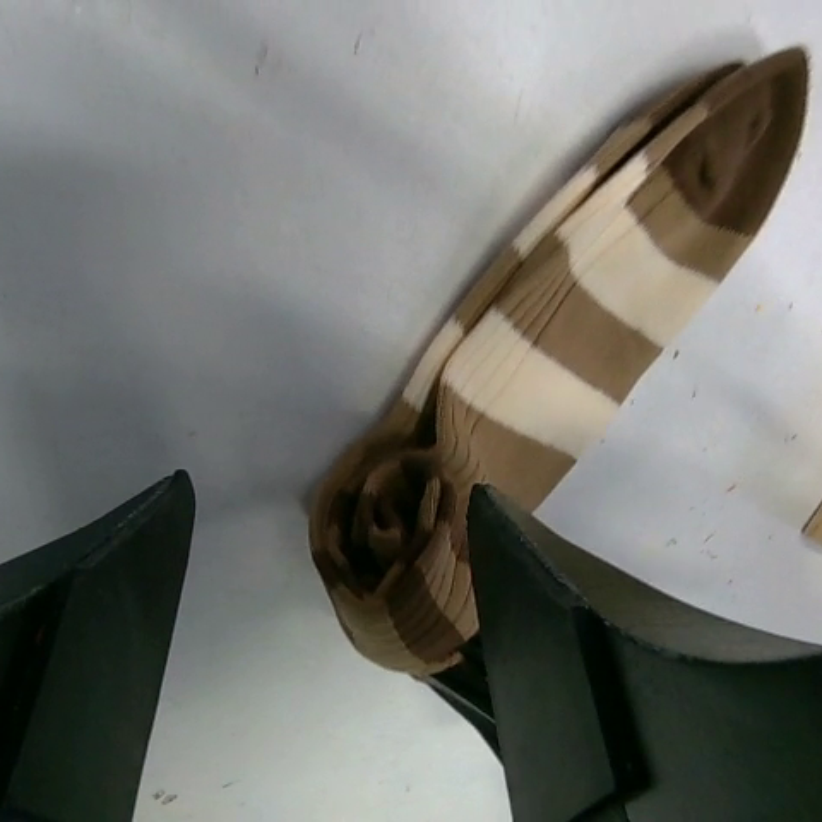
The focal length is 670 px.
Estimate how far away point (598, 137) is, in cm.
17.6
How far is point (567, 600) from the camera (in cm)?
8.3
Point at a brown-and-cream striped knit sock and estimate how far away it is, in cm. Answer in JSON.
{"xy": [521, 381], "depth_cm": 19.2}
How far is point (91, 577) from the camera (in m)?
0.093
